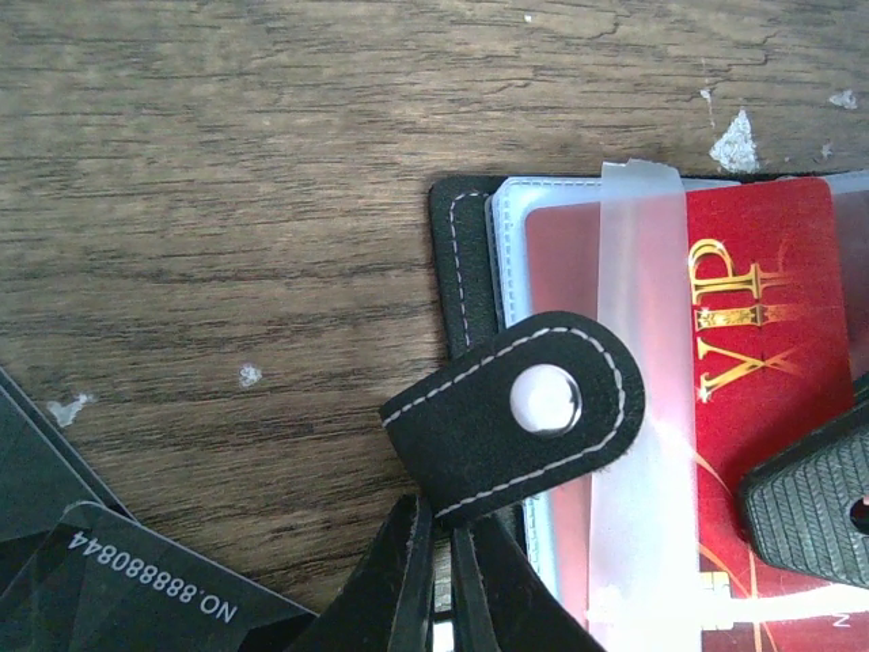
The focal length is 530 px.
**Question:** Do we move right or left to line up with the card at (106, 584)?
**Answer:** Left

